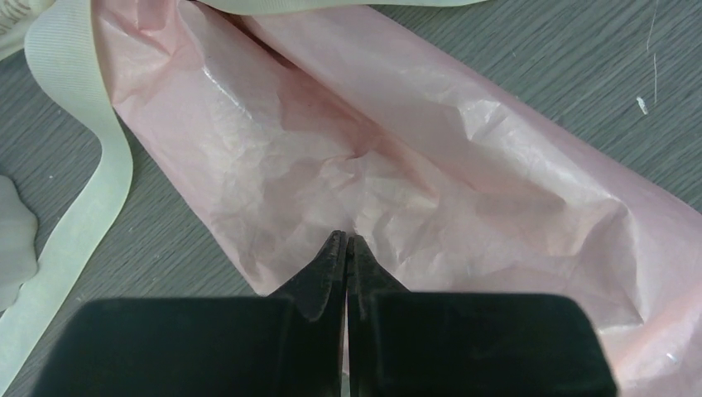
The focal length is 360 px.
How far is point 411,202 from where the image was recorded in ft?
0.478

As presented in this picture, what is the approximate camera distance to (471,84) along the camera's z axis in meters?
0.115

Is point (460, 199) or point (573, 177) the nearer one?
point (573, 177)

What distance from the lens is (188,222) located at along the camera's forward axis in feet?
0.569

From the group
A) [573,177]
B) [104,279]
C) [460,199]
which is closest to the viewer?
[573,177]

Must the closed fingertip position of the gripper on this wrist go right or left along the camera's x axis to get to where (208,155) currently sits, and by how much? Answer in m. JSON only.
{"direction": "left", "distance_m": 0.050}

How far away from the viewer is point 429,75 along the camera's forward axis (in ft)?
0.378

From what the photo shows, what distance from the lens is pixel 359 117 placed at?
147mm

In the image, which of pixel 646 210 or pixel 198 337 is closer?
pixel 198 337

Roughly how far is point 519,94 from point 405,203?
0.241 ft

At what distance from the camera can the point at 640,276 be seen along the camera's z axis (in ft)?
0.367

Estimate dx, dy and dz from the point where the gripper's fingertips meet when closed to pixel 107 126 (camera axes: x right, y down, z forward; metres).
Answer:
(-0.102, -0.050, 0.003)

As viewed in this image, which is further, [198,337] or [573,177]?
[573,177]

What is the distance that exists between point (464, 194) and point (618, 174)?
1.97 inches

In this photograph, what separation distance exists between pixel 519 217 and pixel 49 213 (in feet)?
0.718

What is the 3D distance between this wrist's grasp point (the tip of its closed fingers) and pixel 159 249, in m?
0.096

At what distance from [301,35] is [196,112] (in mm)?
47

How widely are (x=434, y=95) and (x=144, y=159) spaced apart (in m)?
0.141

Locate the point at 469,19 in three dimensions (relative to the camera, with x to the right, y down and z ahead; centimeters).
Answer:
(5.3, -8.1, 15.9)

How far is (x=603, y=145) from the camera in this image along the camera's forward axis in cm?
15.8

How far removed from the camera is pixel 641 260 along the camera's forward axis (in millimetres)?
111

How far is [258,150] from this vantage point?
132 millimetres

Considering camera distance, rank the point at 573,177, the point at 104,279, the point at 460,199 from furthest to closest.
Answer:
1. the point at 104,279
2. the point at 460,199
3. the point at 573,177

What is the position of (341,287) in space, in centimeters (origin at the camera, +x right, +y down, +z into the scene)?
(-0.2, 2.3, 9.6)

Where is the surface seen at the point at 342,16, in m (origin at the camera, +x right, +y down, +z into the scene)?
(-0.003, -0.063, 0.122)

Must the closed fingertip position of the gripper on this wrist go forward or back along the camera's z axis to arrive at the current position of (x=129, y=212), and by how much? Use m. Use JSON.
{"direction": "forward", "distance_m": 0.026}

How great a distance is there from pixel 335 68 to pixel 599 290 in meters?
0.118
